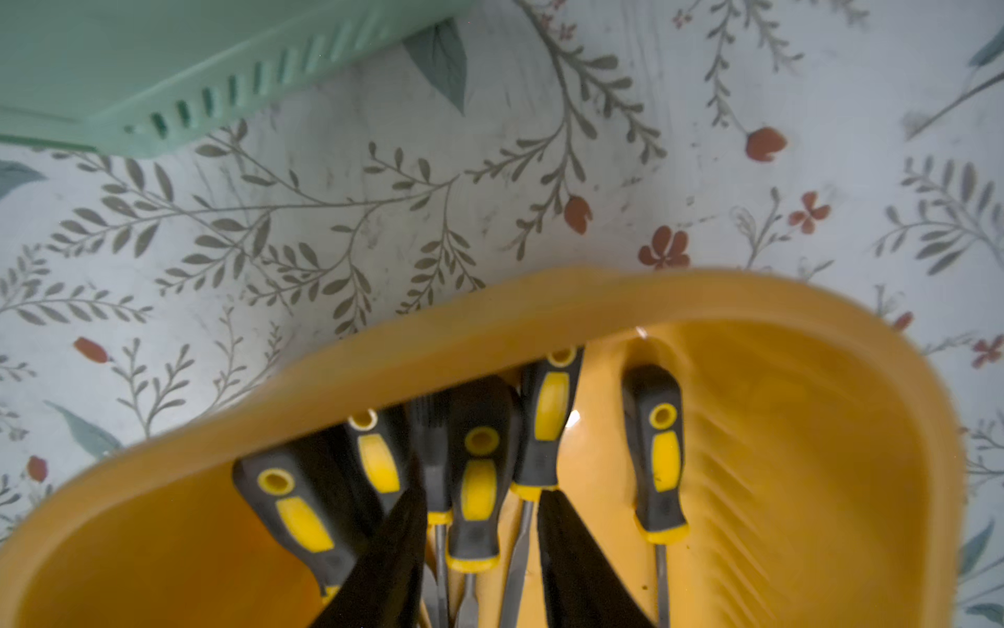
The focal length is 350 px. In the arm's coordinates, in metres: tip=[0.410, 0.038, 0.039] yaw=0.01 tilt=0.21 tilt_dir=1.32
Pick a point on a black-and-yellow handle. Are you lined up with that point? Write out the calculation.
Black-and-yellow handle: pixel (650, 389)
Going straight down, the gripper lands at: (486, 478)
Offset right in the picture: about 0.051 m
Offset up in the picture: about 0.023 m
Picture right, in the arm's axes = (cos(yaw), sin(yaw)) = (cos(0.01), sin(0.01)) = (1.000, 0.010)
Picture up, in the arm's axes = (-sin(yaw), cos(yaw)) = (-0.010, 1.000)
Move = offset right * picture right + offset up * picture up = 0.051 * (1.000, 0.010) + 0.023 * (-0.010, 1.000) = (0.051, 0.024) m
Target = tip + move = (0.410, 0.038) + (0.051, 0.024) = (0.461, 0.062) m
Distance to move = sqrt(0.051^2 + 0.024^2) = 0.056 m
Lined up (within 0.02 m)? 0.056 >= 0.02, so no
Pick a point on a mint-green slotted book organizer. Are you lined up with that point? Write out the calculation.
Mint-green slotted book organizer: pixel (123, 77)
Going straight down, the gripper lands at: (486, 478)
Offset right in the picture: about -0.066 m
Offset up in the picture: about 0.095 m
Picture right, in the arm's axes = (cos(yaw), sin(yaw)) = (cos(0.01), sin(0.01)) = (1.000, 0.010)
Picture up, in the arm's axes = (-sin(yaw), cos(yaw)) = (-0.010, 1.000)
Move = offset right * picture right + offset up * picture up = -0.066 * (1.000, 0.010) + 0.095 * (-0.010, 1.000) = (-0.067, 0.094) m
Target = tip + move = (0.410, 0.038) + (-0.067, 0.094) = (0.343, 0.132) m
Distance to move = sqrt((-0.067)^2 + 0.094^2) = 0.115 m
Lined up (within 0.02 m)? 0.115 >= 0.02, so no
